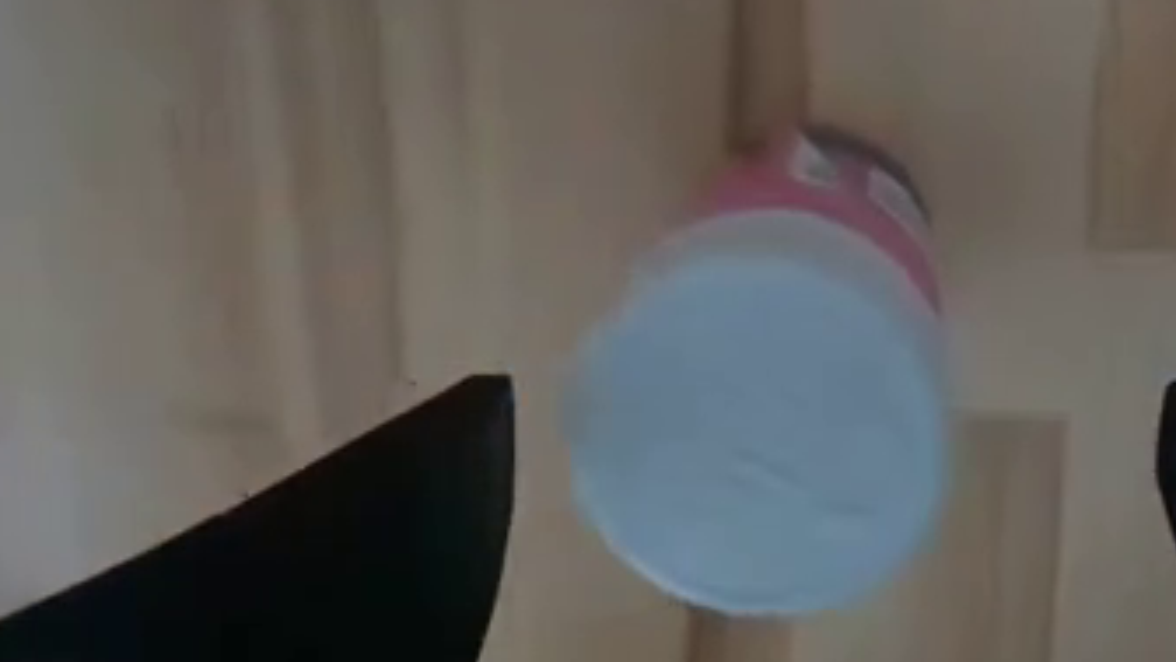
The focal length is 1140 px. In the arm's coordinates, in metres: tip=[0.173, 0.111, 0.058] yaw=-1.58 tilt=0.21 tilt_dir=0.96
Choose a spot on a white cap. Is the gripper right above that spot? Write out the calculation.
White cap: pixel (761, 415)
Spot straight below the gripper: (865, 439)
Offset right in the image: about -0.009 m
Offset up in the image: about 0.005 m
Image right, in the arm's axes = (cos(yaw), sin(yaw)) = (cos(-1.58), sin(-1.58)) = (-0.009, -1.000)
Image up, in the arm's axes = (-sin(yaw), cos(yaw)) = (1.000, -0.009)
Move = offset right * image right + offset up * image up = -0.009 * (-0.009, -1.000) + 0.005 * (1.000, -0.009) = (0.005, 0.009) m
New position = tip + move = (0.173, 0.111) + (0.005, 0.009) = (0.178, 0.120) m
Length of the move = sqrt(0.005^2 + 0.009^2) = 0.010 m
Lined up (within 0.02 m)? 0.010 < 0.02, so yes
